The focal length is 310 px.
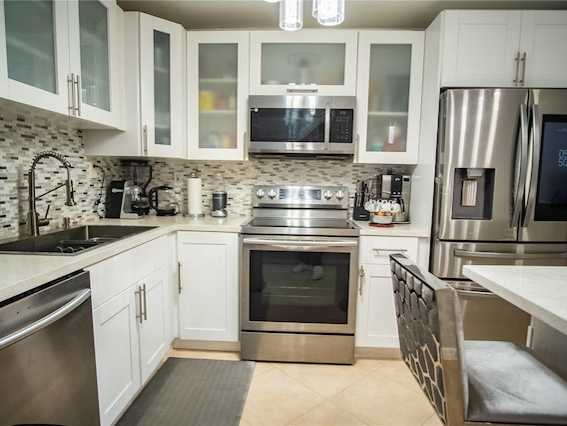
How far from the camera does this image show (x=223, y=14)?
2.15 m

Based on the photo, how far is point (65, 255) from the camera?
3.94 ft

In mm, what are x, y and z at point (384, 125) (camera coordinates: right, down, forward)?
(727, -624, 2177)

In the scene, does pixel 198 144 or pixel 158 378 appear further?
pixel 198 144

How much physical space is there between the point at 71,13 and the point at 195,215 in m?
1.34

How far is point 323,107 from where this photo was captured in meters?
2.10

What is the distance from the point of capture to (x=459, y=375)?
69 cm

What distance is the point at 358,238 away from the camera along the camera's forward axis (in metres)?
1.95

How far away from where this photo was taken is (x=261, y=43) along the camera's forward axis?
2145mm

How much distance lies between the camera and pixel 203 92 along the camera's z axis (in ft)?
7.39

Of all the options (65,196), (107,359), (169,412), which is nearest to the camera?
(107,359)

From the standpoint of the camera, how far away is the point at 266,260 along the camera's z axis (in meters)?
1.98

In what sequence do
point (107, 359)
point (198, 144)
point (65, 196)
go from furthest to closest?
point (198, 144) > point (65, 196) > point (107, 359)

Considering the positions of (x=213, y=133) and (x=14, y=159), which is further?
(x=213, y=133)

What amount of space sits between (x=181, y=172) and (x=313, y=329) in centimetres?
159

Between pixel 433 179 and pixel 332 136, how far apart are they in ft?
2.35

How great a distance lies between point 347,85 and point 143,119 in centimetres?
139

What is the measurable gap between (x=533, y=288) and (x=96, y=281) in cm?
149

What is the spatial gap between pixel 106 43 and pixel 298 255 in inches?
67.0

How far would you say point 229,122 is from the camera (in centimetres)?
226

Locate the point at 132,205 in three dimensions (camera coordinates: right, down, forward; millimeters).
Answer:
(-1076, -54, 2248)

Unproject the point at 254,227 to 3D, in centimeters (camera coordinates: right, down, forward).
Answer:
(-18, 9, 196)

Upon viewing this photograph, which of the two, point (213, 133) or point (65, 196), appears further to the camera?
point (213, 133)
